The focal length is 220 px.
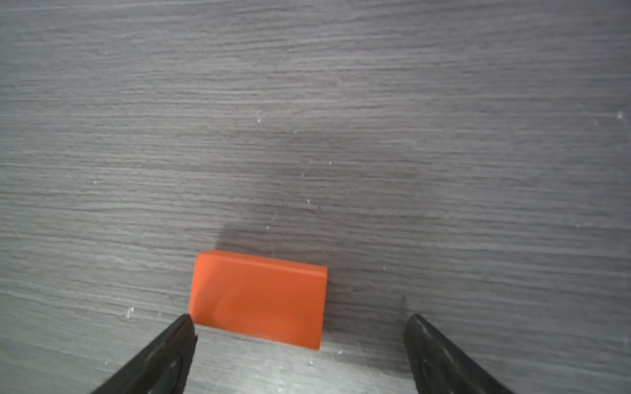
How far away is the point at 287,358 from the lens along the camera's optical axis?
4.07 inches

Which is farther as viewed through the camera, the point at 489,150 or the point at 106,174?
the point at 106,174

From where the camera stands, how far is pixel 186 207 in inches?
4.62

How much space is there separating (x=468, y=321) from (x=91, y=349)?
0.188m

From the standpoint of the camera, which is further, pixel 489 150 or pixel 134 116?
pixel 134 116

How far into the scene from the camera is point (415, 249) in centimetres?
9.9

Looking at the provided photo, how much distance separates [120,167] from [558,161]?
0.216m

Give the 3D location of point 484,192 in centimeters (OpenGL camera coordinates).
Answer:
(8.0, 0.2, -9.7)

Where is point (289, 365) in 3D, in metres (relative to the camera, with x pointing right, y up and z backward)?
(-0.007, -0.073, -0.103)

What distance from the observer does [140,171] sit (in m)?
0.123

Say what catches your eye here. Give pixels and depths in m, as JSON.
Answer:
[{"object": "lone orange block", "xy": [257, 299], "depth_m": 0.090}]

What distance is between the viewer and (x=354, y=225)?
0.104m

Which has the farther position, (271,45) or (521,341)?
(271,45)

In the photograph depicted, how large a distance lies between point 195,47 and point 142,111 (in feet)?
0.150

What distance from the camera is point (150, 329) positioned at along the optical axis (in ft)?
0.375

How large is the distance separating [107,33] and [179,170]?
9.7 centimetres

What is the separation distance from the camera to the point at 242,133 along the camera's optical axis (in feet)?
0.382

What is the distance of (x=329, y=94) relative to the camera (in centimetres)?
11.2
